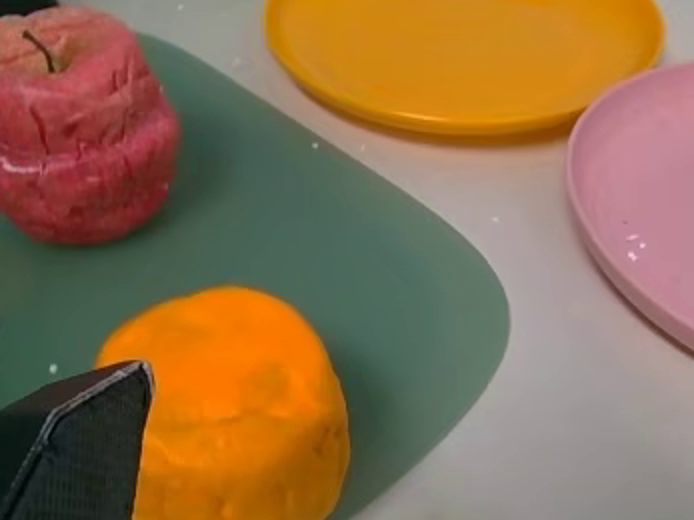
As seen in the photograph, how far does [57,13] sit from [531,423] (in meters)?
0.214

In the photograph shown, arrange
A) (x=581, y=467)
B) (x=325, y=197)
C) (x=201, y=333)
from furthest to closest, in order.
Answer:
(x=325, y=197) → (x=581, y=467) → (x=201, y=333)

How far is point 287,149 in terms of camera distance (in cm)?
34.9

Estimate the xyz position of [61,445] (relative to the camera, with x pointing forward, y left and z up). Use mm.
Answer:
(72, 27, -17)

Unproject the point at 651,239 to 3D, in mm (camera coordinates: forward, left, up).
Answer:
(297, -114, 8)

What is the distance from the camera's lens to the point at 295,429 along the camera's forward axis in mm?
183

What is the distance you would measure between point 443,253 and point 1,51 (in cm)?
16.8

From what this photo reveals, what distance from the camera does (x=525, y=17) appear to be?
43.3 cm

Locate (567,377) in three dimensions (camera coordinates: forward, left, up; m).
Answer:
(0.256, -0.072, -0.038)

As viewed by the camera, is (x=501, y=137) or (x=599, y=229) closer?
(x=599, y=229)

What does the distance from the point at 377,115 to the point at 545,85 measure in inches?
3.37

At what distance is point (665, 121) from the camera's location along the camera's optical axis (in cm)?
35.2

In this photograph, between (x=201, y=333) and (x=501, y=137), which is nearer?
(x=201, y=333)

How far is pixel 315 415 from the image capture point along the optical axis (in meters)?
0.187

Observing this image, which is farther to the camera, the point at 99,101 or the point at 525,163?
the point at 525,163

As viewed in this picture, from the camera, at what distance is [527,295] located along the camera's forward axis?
28.3cm

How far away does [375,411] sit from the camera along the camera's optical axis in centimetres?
24.3

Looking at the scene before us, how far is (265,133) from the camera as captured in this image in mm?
359

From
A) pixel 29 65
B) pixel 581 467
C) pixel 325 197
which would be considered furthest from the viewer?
pixel 325 197

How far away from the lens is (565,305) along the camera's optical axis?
0.917 feet

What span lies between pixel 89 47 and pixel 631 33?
268mm

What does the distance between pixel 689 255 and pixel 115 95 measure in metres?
0.210

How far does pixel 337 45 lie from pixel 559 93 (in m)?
0.116
